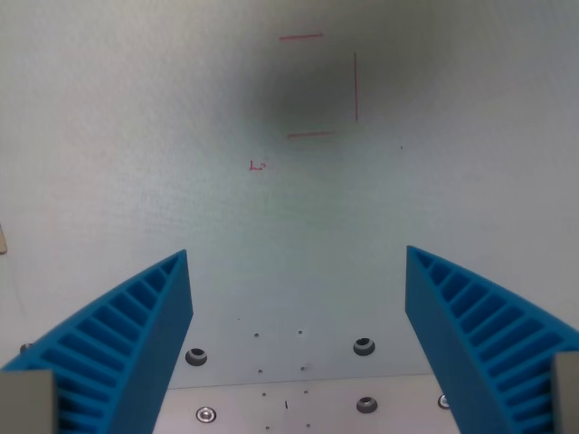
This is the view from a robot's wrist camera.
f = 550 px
<question>Estimate how far from the lens the point at (555, 174) is.</question>
<answer>Looking through the camera, the point at (555, 174) is about 33.0 centimetres away.</answer>
<question>Between the point at (126, 72) and the point at (293, 313), what's closest to the camera?</question>
<answer>Of the point at (293, 313) and the point at (126, 72), the one nearer the lens is the point at (126, 72).</answer>
<question>Distance from the pale table at (136, 136) to the point at (264, 354)?</question>
<answer>Measured point to point, the point at (264, 354) and the pale table at (136, 136) are 17.0 centimetres apart.</answer>
<question>Depth estimate for the pale table at (136, 136), please.</question>
<answer>From where the picture was taken, the pale table at (136, 136) is about 31.6 centimetres away.</answer>
<question>Camera distance of the point at (264, 354)?</question>
<answer>As far as I can tell, the point at (264, 354) is 38.1 centimetres from the camera.</answer>
<question>Guess how far the point at (391, 329) is from the lens.</question>
<answer>The point at (391, 329) has a depth from the camera of 37.4 centimetres.</answer>
<question>How far apart are the point at (555, 174) and the point at (473, 196) in real space, point to point?</question>
<answer>distance from the point at (555, 174) to the point at (473, 196) is roughly 4.8 centimetres</answer>
<question>What's the 3D distance the point at (391, 329) to the point at (126, 72)?</question>
<answer>The actual distance between the point at (391, 329) and the point at (126, 72) is close to 23.2 centimetres.</answer>
